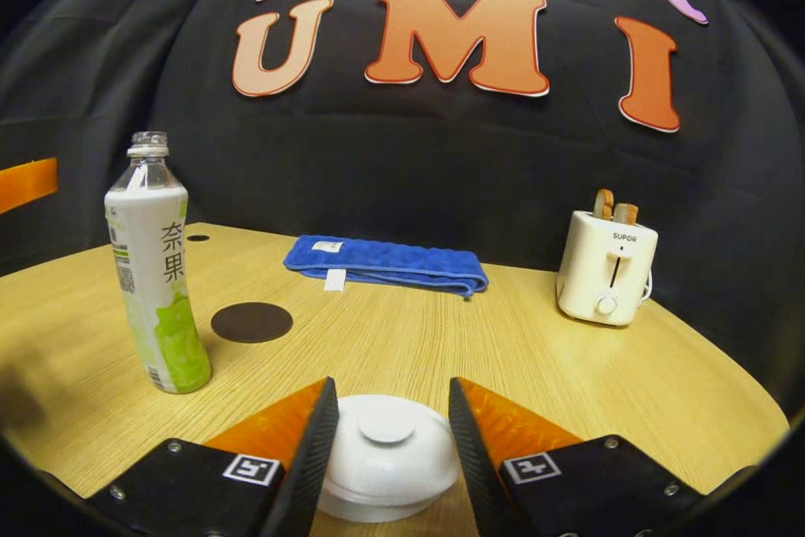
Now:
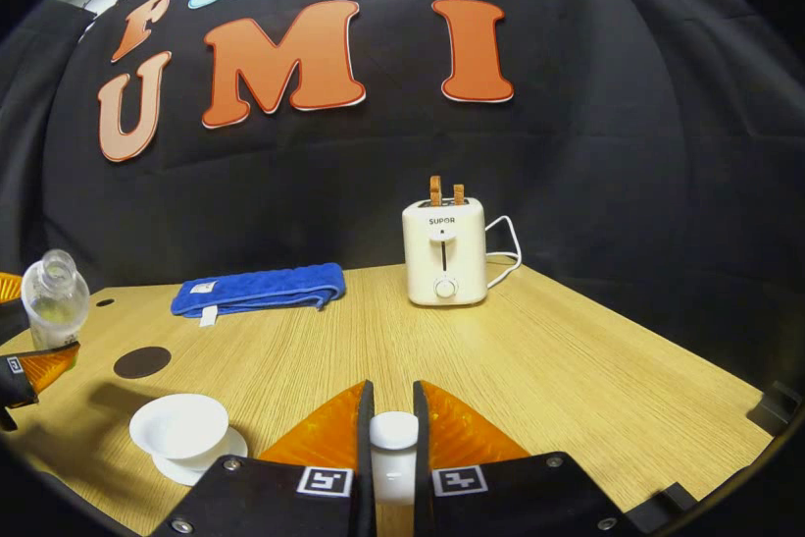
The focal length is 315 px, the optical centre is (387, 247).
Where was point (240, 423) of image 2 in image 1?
hidden
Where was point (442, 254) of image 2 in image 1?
[614, 271]
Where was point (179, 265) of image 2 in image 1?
[296, 217]
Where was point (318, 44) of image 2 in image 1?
[504, 27]
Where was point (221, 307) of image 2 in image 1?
[350, 273]
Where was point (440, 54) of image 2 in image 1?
[620, 70]
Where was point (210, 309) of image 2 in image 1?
[337, 272]
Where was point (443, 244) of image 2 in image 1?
[618, 261]
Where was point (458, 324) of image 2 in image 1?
[610, 344]
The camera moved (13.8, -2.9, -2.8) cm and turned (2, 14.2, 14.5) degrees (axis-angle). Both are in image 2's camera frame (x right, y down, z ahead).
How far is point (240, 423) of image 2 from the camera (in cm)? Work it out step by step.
Same point in image 1: hidden, so can't triangulate
Estimated depth ≈ 22.0 cm
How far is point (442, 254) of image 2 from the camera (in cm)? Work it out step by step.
Same point in image 1: (614, 271)
Lens distortion: too large to triangulate
Estimated depth ≈ 44.8 cm
